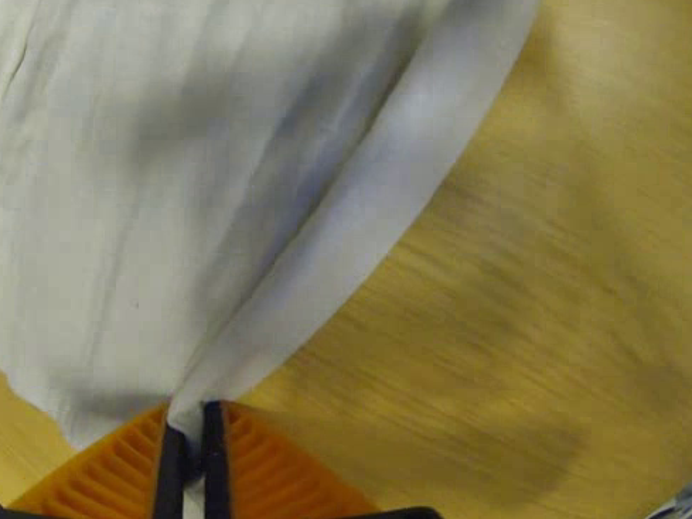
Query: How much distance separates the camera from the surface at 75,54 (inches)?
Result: 4.7 inches
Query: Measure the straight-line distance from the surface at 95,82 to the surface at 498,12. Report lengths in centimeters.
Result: 12.5 centimeters
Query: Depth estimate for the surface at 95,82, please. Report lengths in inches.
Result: 4.7 inches
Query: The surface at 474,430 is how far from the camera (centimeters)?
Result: 10.9 centimeters
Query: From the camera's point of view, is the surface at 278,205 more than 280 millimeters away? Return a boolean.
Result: False
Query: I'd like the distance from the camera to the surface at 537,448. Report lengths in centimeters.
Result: 10.5 centimeters
